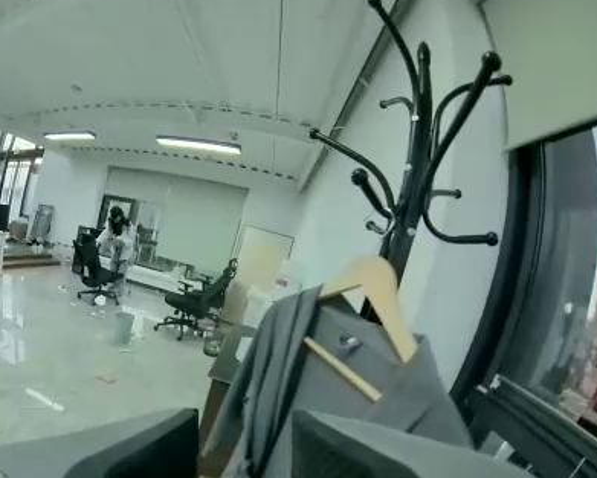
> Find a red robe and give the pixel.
Not in view
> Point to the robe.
<295, 391>
